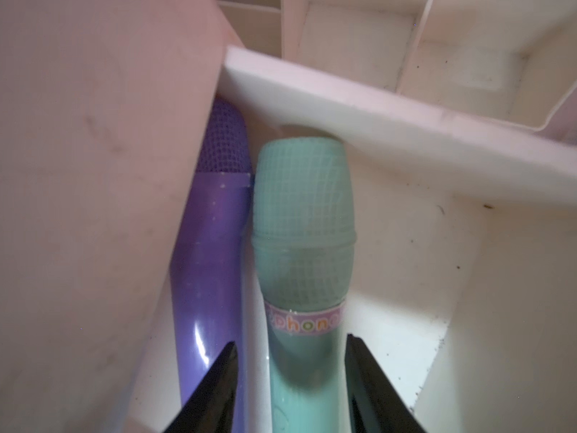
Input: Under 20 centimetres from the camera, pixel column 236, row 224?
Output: yes
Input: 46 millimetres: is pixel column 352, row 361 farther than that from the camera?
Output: yes
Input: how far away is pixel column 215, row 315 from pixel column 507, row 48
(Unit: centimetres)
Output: about 23.2 centimetres
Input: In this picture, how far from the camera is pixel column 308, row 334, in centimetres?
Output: about 9.8 centimetres
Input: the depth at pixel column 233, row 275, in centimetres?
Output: about 11.3 centimetres
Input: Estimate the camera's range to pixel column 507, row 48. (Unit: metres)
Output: about 0.156 metres
